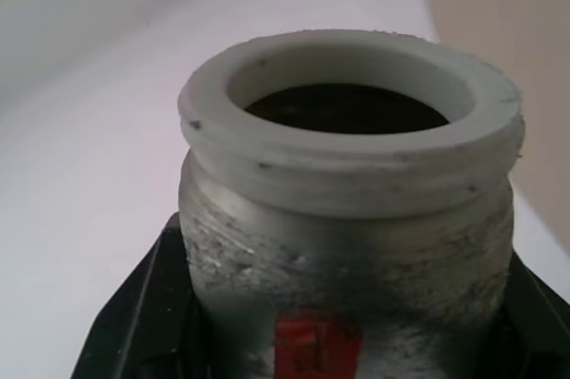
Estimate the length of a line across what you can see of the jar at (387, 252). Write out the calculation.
Actual size ≈ 4.3 cm
Edge pixels: (186, 252), (512, 252)
Apparent size = 512 − 186 = 326 px
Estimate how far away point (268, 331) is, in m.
0.062
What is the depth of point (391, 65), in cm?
6.8
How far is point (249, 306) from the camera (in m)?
0.061
